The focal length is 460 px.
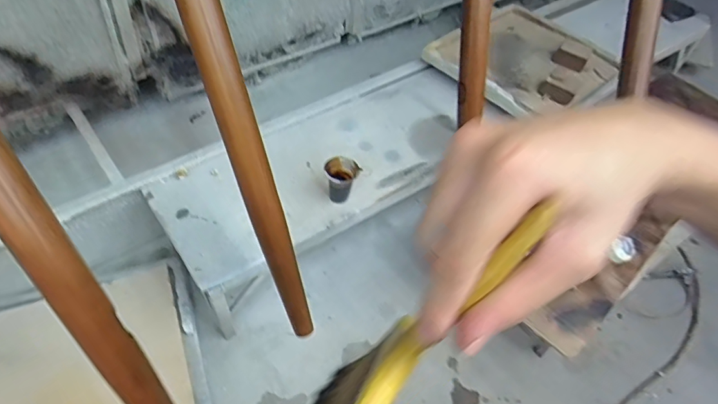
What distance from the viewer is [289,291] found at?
55.4 cm

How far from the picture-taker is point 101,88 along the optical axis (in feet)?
5.887

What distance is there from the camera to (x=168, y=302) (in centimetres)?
150.0

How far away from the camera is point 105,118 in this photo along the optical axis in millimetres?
2022

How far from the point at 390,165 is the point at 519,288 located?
61.38 inches

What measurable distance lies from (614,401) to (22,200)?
1.830 meters

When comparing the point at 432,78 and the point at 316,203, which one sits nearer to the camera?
the point at 316,203

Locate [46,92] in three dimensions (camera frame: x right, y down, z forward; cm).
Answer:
(-115.7, -40.6, 162.6)

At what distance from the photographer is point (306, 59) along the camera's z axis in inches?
99.51

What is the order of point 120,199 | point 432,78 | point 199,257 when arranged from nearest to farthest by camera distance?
point 199,257 → point 120,199 → point 432,78

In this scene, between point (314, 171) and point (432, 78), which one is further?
point (432, 78)

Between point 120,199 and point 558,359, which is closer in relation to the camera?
point 120,199

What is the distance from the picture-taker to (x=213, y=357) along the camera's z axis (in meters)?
1.476

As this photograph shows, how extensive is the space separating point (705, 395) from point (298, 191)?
4.923 feet

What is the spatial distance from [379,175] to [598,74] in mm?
1082

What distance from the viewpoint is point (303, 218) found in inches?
59.53

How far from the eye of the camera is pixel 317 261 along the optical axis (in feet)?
5.901

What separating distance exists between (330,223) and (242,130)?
3.520 feet

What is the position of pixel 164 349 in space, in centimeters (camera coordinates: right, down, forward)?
(-62.2, 47.0, 141.1)

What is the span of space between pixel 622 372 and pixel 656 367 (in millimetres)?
112

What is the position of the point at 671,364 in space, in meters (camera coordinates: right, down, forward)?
(1.076, 0.564, 1.669)

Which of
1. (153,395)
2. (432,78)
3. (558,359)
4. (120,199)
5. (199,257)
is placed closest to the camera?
(153,395)

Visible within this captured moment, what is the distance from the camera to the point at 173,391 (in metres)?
1.334
